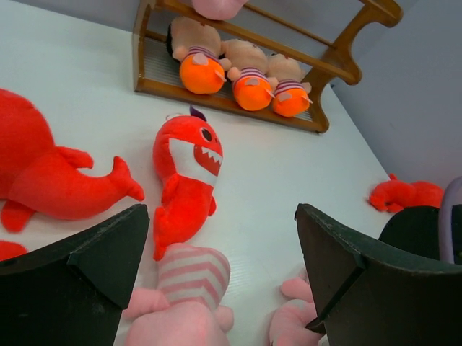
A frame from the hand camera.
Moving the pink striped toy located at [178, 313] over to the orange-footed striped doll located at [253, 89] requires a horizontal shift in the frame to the right.
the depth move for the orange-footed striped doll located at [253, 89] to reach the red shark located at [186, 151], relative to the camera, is closer
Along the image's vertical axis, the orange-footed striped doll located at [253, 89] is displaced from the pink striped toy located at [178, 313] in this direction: up.
